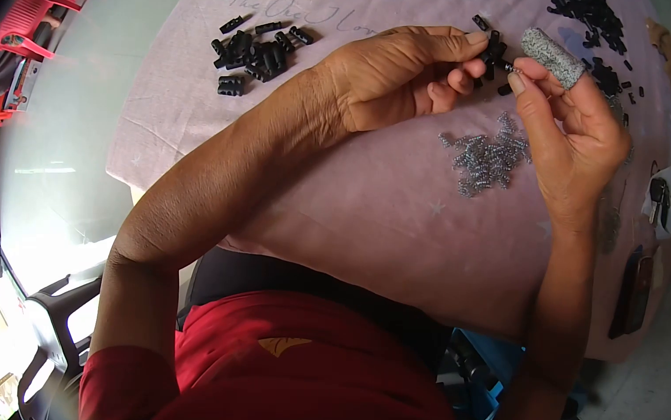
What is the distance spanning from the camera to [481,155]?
0.700 feet

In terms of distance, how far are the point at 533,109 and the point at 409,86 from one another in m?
0.093

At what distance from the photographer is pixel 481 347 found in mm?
490

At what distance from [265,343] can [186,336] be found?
0.151 m

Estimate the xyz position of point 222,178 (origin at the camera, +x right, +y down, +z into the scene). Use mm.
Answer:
(-77, -23, 173)

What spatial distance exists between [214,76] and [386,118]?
0.551 feet

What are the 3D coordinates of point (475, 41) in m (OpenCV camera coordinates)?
(0.090, -0.117, 0.140)

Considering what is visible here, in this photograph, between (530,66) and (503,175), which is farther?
(503,175)

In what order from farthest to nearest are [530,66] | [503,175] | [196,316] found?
[196,316]
[503,175]
[530,66]

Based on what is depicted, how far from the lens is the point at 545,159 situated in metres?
0.133

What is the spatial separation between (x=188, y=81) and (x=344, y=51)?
16.7 centimetres

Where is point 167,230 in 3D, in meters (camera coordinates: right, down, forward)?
(-0.124, 0.012, 0.173)

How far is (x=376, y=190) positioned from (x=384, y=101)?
0.076 m

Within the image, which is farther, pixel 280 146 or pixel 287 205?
pixel 287 205

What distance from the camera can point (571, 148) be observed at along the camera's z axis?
0.390ft

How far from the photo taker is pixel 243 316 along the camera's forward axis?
27.5cm

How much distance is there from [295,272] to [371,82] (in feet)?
0.812

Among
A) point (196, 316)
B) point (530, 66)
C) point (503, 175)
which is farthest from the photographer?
point (196, 316)

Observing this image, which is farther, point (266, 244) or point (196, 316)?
point (196, 316)

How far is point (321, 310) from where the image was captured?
298 mm

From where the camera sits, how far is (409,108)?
190 millimetres

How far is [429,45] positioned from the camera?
0.469 feet

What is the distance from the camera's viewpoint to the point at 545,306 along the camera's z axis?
0.180 metres
